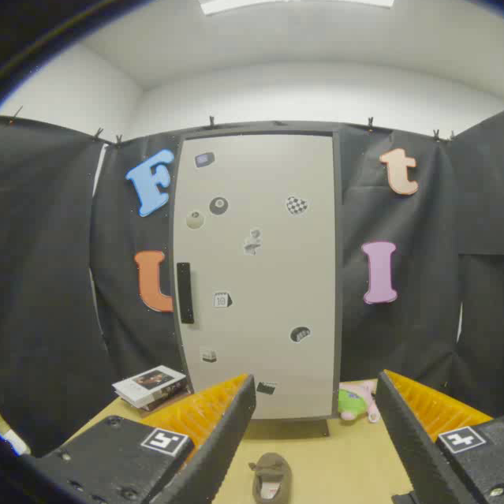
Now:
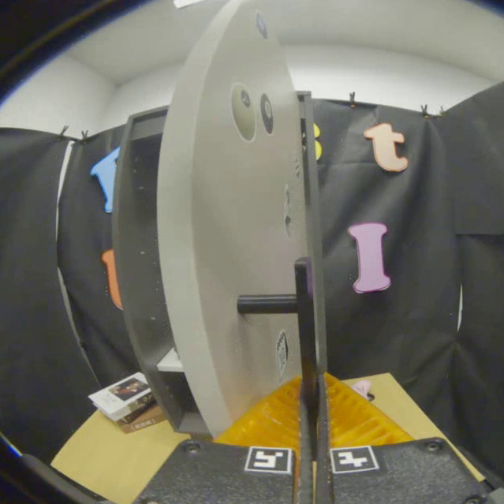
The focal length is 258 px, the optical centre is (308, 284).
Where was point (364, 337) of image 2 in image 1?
[372, 339]
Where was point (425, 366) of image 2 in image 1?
[426, 373]
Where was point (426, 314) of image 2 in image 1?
[428, 322]
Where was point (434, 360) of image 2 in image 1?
[433, 364]
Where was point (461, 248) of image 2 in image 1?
[462, 266]
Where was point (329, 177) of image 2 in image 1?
[347, 197]
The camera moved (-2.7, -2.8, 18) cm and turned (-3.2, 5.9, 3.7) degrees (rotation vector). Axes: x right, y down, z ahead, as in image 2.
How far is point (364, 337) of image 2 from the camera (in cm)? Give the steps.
Match in image 1: (372, 339)
Lens distortion: too large to triangulate
Depth by eye ≈ 89.1 cm
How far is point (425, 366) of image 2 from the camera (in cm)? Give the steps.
Match in image 1: (426, 373)
Lens distortion: too large to triangulate
Depth by eye ≈ 93.8 cm
